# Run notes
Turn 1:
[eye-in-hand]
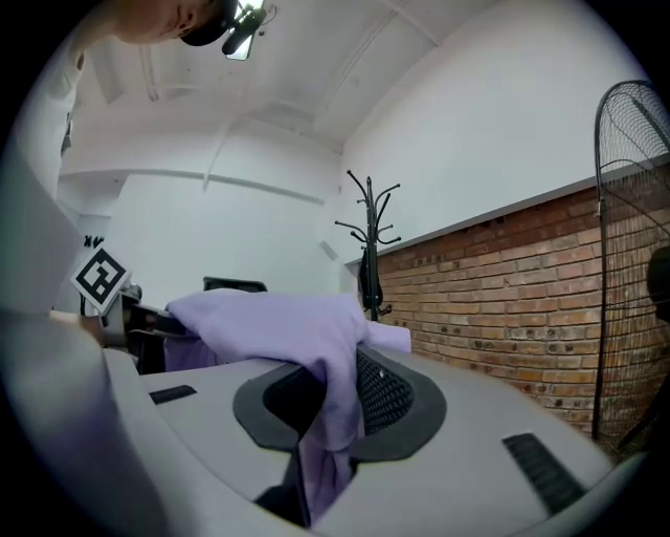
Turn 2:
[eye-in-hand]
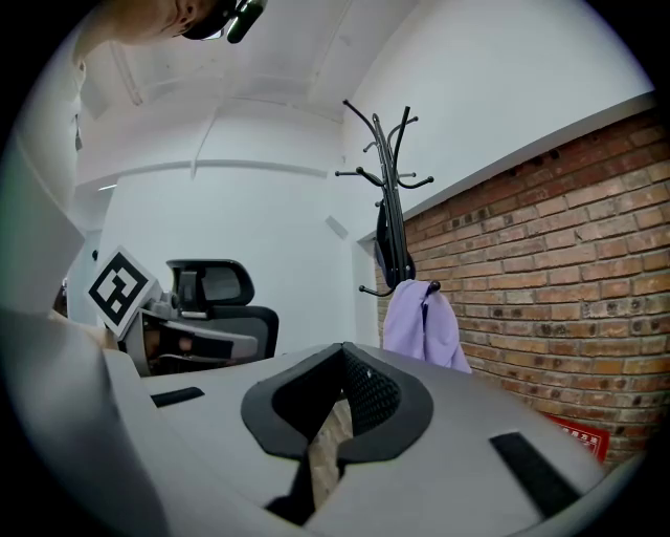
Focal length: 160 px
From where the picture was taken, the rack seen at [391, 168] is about 0.44 m away.
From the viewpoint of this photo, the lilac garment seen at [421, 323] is 0.30 m away.
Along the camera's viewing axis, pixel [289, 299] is 1.14 m out.
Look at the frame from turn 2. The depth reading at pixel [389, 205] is 0.46 m.
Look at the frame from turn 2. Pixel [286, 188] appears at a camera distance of 1.25 m.
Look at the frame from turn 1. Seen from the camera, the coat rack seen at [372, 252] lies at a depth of 0.72 m.
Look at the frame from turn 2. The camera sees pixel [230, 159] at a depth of 1.04 m.
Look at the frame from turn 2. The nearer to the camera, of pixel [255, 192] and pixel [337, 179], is pixel [255, 192].
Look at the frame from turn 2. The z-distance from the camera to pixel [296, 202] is 1.28 m.
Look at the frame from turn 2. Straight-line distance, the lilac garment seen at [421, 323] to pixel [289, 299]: 1.02 m.
